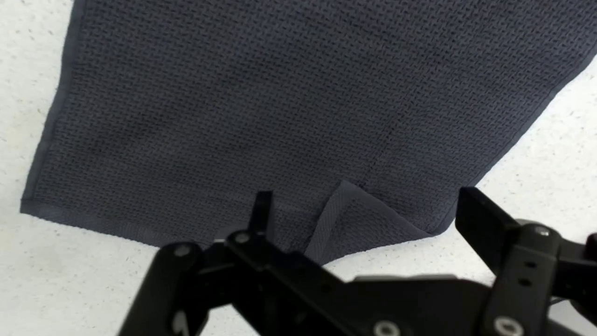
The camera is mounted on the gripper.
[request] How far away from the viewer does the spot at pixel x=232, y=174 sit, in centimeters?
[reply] 28.4 centimeters.
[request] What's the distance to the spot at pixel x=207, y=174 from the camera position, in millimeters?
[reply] 282 millimeters.
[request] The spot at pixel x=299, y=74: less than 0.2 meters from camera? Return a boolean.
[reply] False
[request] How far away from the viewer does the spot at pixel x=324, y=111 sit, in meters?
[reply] 0.263 meters.
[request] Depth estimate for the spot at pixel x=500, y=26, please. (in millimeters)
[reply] 238 millimeters.
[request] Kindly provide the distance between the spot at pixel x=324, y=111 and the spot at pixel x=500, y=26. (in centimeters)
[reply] 13.6 centimeters.
